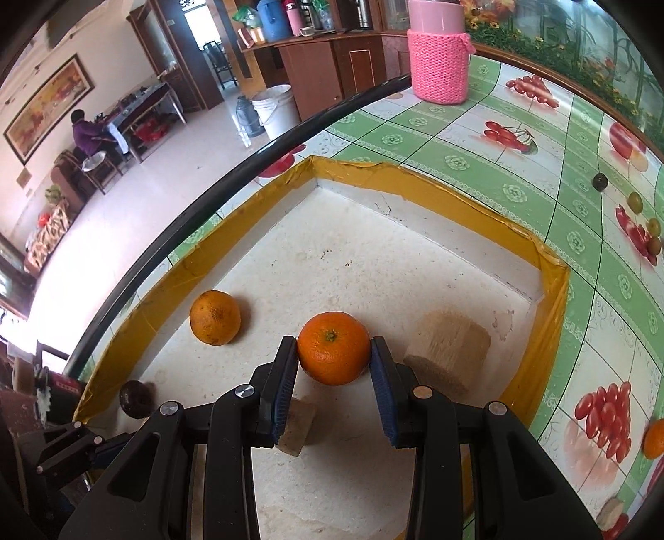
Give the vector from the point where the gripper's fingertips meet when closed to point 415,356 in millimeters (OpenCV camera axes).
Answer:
(35, -3, -29)

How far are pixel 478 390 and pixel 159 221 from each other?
6.629 feet

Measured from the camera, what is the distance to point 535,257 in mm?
97

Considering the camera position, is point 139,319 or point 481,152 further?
point 481,152

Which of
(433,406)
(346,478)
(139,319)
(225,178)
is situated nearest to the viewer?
(433,406)

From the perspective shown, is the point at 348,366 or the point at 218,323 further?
the point at 218,323

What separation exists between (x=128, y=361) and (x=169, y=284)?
68mm

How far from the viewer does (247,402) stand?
0.236 feet

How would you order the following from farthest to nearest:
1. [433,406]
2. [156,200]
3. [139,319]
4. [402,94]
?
[156,200] > [402,94] > [139,319] > [433,406]

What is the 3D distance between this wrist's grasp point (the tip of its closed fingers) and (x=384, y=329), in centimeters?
3.0

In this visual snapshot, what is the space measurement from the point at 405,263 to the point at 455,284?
3.3 centimetres

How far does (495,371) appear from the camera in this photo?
0.11 meters

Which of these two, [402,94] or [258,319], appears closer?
[258,319]

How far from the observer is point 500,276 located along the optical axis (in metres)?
0.13

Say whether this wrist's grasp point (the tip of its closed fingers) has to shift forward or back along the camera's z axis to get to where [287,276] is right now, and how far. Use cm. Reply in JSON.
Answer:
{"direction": "forward", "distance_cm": 3.4}

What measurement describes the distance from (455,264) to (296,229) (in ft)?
0.36

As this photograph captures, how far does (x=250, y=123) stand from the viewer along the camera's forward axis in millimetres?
1648

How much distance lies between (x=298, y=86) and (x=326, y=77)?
10.37 inches

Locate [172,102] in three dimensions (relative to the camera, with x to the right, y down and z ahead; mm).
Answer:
(-2100, -2331, 2324)

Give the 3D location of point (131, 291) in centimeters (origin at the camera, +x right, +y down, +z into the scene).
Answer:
(-18.5, 1.4, 18.5)

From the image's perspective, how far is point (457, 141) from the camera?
0.20 meters

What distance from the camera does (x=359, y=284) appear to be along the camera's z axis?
0.15 m

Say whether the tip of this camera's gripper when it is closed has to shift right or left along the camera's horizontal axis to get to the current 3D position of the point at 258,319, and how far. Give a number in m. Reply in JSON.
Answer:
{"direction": "left", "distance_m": 0.045}

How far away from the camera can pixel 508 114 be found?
0.23 metres

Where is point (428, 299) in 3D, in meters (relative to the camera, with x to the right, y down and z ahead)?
(0.056, 0.012, 0.137)

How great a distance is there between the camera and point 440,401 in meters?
0.07

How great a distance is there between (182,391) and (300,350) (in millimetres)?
95
